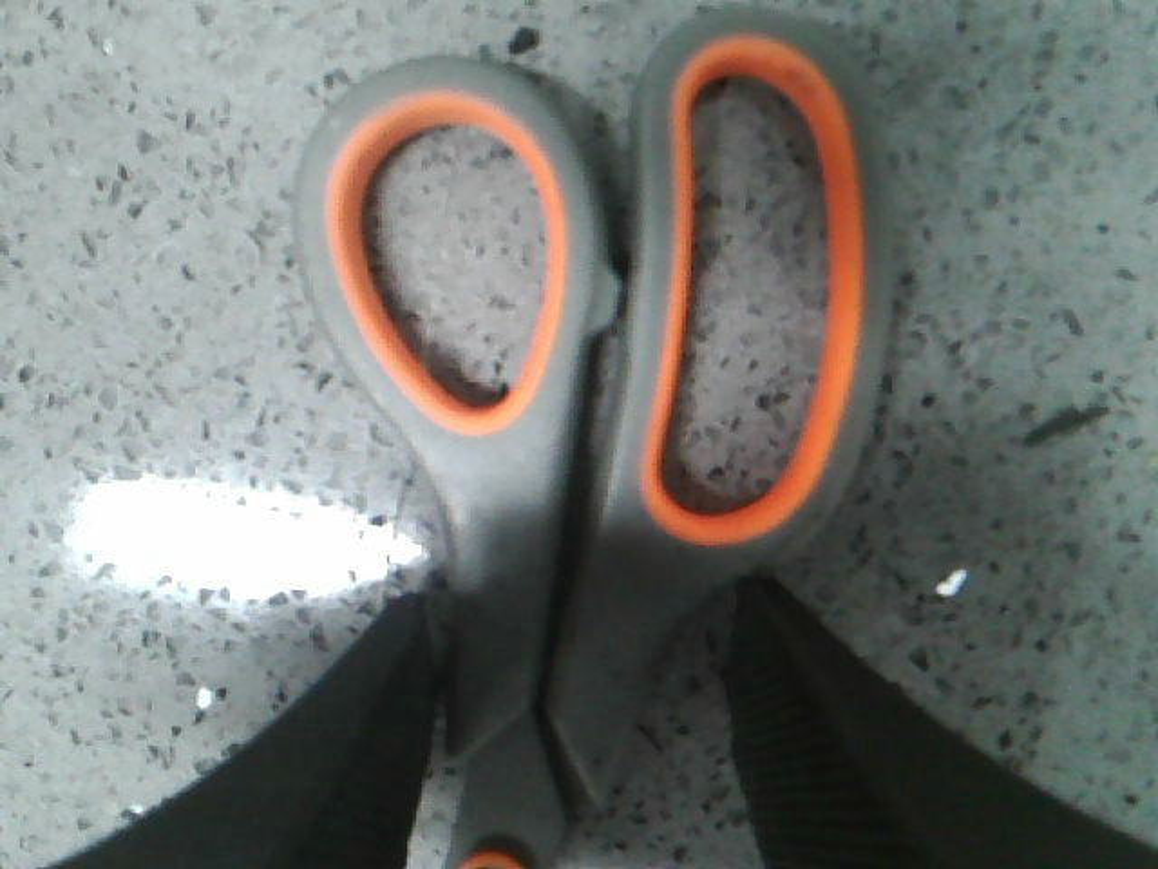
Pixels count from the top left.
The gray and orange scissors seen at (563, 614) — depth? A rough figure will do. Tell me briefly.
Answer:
Maybe 12 cm.
